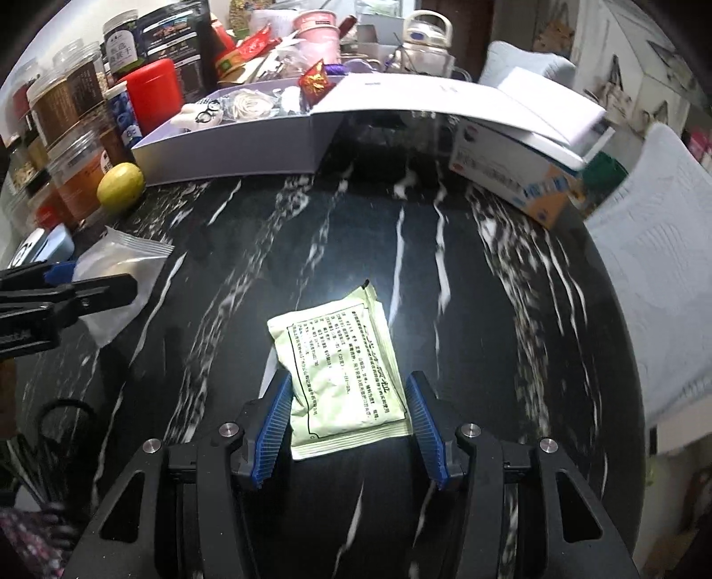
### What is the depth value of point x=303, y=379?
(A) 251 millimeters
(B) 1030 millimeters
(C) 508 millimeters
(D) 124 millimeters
(D) 124 millimeters

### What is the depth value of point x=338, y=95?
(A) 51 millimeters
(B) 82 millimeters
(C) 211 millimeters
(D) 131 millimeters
(C) 211 millimeters

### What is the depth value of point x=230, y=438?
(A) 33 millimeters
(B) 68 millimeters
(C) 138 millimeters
(B) 68 millimeters

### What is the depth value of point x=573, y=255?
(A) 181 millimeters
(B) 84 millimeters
(A) 181 millimeters

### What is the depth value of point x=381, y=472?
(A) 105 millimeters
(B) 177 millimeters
(A) 105 millimeters

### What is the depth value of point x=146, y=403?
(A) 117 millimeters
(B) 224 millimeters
(A) 117 millimeters

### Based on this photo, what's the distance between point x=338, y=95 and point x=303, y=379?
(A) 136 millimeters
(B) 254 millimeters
(B) 254 millimeters

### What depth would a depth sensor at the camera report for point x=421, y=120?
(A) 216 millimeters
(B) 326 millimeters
(B) 326 millimeters

